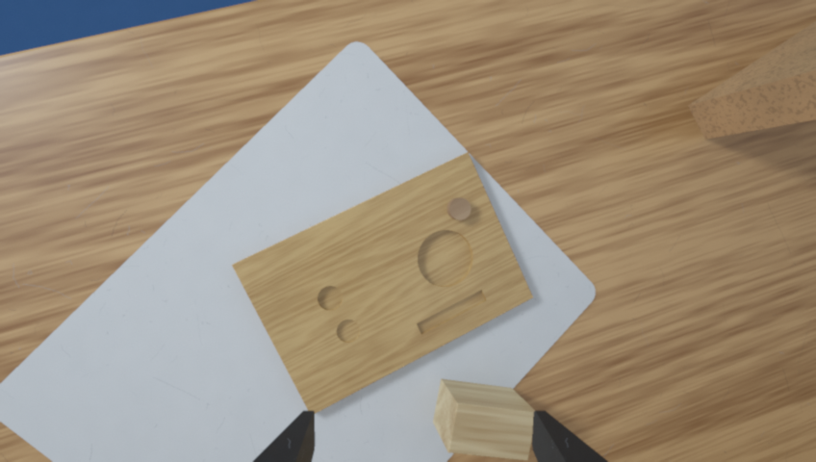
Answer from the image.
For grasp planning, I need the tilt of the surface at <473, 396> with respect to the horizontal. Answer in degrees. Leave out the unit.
90
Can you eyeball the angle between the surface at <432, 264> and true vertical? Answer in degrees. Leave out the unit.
90
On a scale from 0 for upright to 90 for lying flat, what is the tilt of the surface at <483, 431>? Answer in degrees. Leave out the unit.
90
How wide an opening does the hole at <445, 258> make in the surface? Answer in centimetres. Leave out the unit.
4
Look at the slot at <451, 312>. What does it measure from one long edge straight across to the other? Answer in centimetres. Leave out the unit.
1
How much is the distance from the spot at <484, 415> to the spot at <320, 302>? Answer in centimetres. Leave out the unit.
13
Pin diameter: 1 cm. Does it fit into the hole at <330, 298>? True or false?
True.
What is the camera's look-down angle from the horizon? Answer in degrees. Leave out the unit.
80
